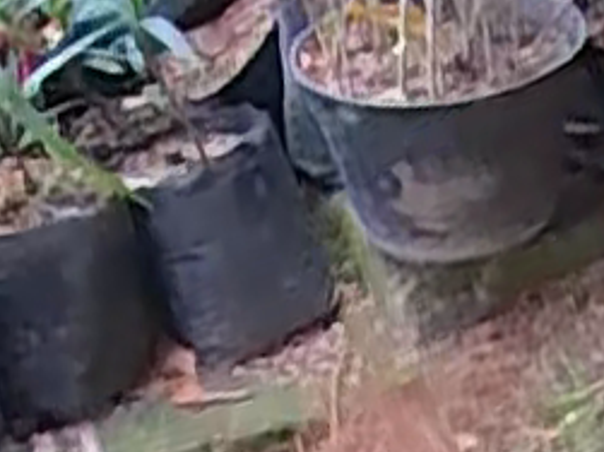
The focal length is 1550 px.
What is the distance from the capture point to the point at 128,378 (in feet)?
3.468

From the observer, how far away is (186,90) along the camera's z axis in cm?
116.4

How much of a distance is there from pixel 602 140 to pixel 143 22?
31.0 centimetres

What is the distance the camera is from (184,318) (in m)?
1.037

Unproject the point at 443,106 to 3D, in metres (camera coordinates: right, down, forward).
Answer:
(0.084, -0.071, 0.919)

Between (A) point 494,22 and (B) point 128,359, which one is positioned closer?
(A) point 494,22

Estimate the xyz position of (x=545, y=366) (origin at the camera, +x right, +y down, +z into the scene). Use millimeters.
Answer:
(148, 86, 949)

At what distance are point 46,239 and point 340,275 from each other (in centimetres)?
20.8

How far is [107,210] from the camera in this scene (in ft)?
3.245

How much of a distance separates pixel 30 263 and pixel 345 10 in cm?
25.4

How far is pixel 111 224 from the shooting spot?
0.985 meters

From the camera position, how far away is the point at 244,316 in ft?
3.452

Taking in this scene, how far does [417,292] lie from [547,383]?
103 millimetres

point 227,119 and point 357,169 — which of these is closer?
point 357,169

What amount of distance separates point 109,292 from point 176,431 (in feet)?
0.333

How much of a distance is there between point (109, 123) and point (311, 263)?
214mm

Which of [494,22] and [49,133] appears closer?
[494,22]

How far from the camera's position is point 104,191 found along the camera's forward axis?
1001mm

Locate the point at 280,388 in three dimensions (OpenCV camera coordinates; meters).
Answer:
(-0.014, 0.108, 1.030)

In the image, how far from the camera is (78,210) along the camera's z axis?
992 millimetres

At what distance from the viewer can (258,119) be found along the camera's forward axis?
40.50 inches
